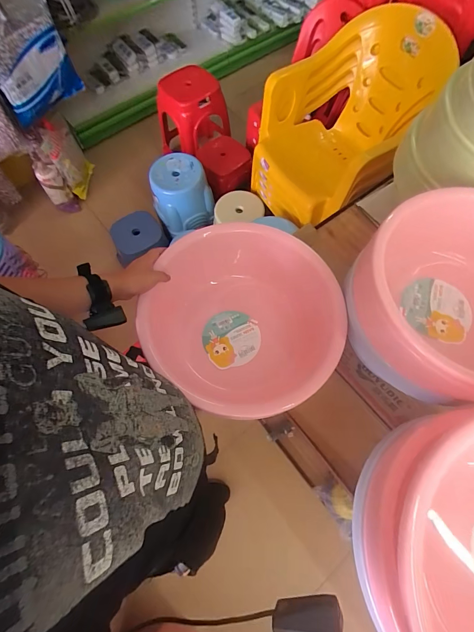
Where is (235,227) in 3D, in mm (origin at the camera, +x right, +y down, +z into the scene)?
(-4, -199, 698)

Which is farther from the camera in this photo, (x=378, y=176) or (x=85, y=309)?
(x=378, y=176)

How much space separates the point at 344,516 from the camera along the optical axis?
109.3 centimetres

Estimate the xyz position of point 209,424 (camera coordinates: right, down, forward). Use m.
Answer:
(-0.113, 0.442, 1.262)

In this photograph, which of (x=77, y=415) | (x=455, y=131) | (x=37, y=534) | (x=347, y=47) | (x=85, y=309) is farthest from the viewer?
(x=347, y=47)

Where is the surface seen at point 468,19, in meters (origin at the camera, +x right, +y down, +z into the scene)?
(0.747, -0.955, 1.000)

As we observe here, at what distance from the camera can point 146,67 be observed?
6.930 feet

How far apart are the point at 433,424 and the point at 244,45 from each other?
9.084 feet

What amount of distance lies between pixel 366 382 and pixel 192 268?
0.491 metres

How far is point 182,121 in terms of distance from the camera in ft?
5.583

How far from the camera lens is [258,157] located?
1215 mm

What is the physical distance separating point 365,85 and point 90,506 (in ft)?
4.821

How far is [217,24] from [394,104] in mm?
1714

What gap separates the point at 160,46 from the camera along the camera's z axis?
6.941 ft

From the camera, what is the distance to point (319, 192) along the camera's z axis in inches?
54.14

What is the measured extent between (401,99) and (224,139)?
0.868 meters

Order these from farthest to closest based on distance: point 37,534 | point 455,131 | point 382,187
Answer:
point 382,187 → point 455,131 → point 37,534

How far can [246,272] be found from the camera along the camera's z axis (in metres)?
0.745

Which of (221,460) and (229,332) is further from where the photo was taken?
(221,460)

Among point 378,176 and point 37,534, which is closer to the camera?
point 37,534

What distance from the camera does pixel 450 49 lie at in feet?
3.056

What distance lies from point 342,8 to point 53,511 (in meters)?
1.809

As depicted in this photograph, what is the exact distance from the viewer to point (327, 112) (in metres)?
1.262
